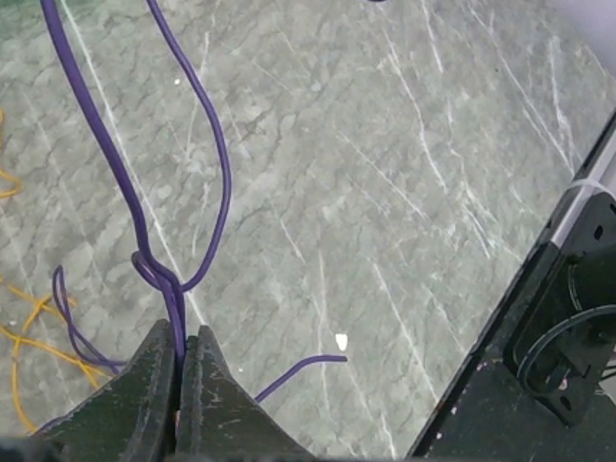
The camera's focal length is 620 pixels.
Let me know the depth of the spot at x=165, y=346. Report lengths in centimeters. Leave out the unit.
12.0
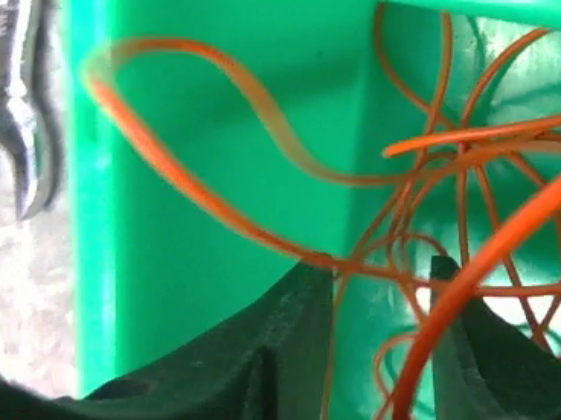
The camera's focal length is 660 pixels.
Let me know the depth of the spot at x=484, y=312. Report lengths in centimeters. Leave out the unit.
10.0
